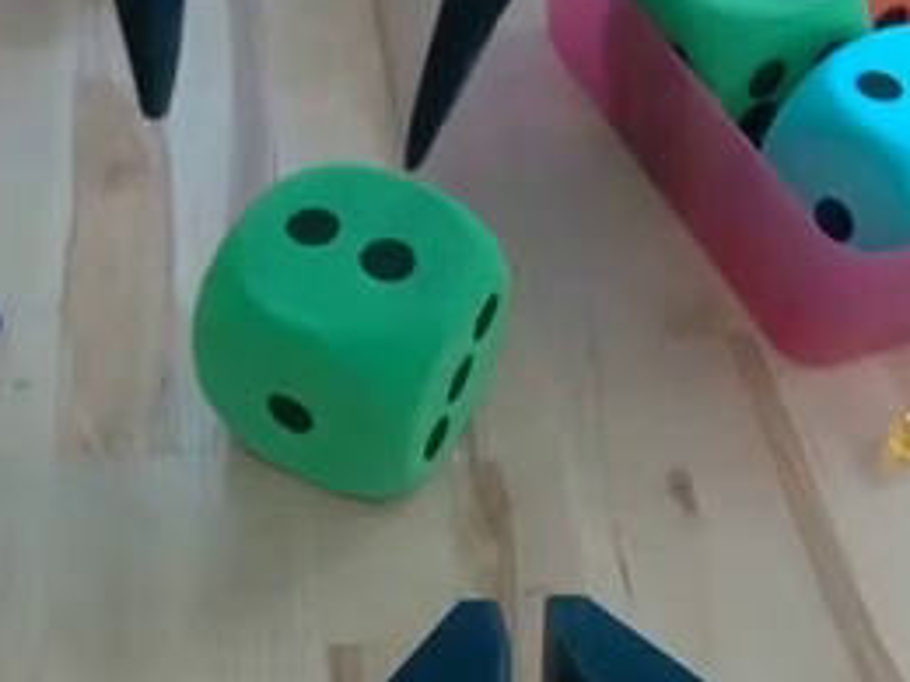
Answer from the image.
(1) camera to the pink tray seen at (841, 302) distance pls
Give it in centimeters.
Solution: 39.8
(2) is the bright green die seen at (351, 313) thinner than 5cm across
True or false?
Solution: false
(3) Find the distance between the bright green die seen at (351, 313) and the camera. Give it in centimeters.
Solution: 33.6
